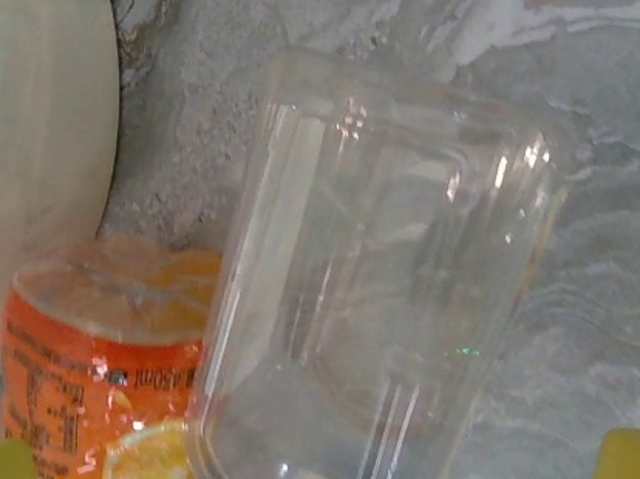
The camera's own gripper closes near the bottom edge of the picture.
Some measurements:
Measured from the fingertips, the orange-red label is 7 cm away.
